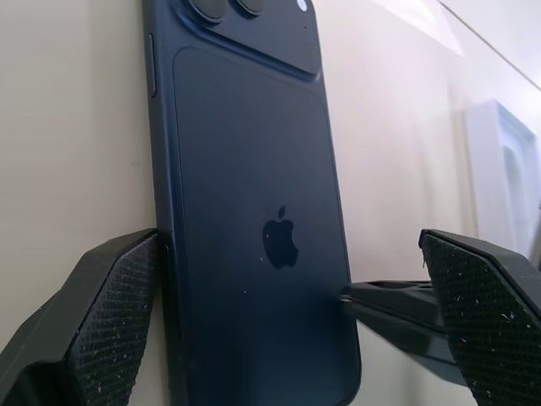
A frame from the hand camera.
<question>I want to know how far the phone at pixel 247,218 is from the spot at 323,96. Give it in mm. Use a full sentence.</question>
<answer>The distance separating the phone at pixel 247,218 and the spot at 323,96 is roughly 69 millimeters.</answer>
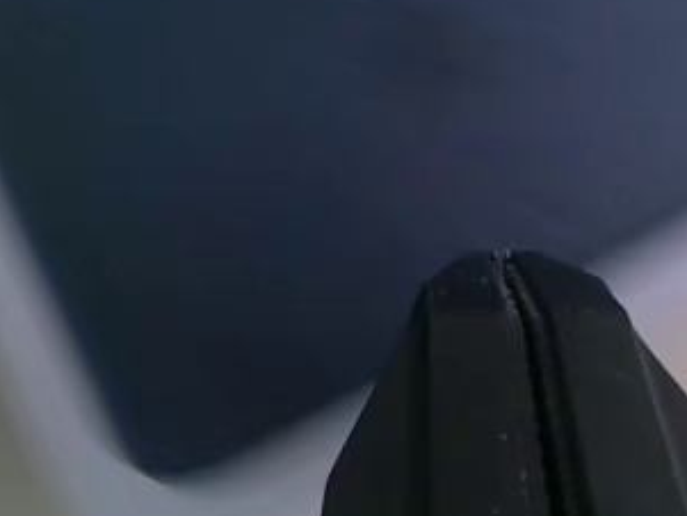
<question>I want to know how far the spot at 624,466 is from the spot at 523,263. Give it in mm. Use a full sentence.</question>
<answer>The distance separating the spot at 624,466 and the spot at 523,263 is roughly 26 millimeters.</answer>
